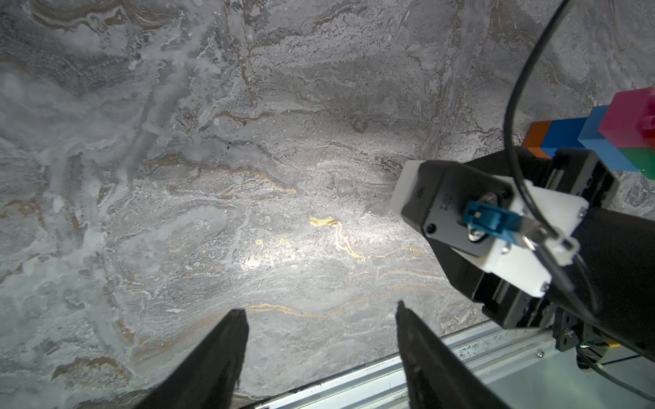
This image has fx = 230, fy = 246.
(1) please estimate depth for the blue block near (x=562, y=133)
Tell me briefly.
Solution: Its depth is about 23.3 centimetres.
